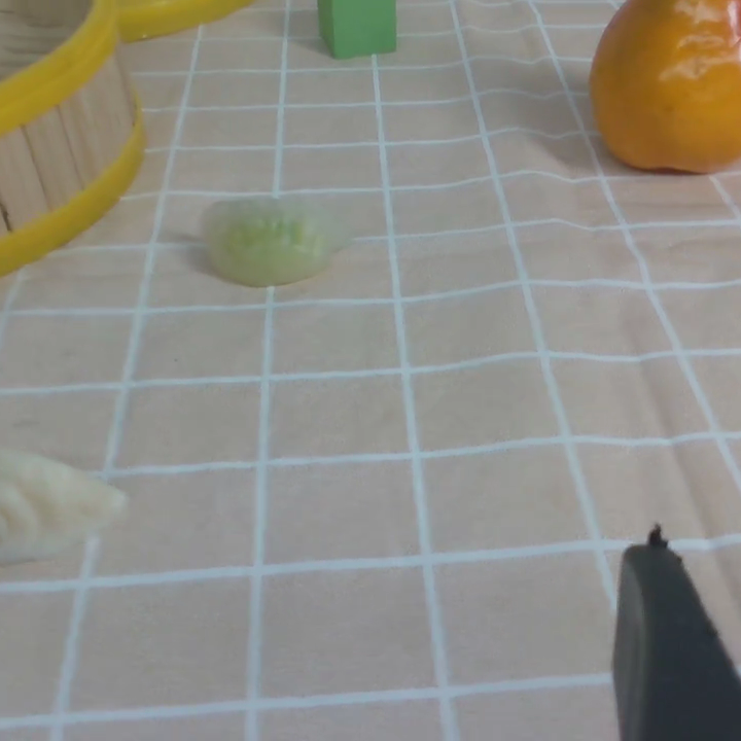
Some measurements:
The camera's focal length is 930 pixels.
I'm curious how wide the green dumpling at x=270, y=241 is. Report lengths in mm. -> It's about 34 millimetres across.
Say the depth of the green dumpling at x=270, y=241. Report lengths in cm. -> Somewhere near 35.4 centimetres.
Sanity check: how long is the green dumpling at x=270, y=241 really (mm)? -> I'd say 57 millimetres.
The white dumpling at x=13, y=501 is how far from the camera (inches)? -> The depth is 10.4 inches.
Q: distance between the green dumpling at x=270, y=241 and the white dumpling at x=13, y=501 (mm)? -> They're about 140 millimetres apart.
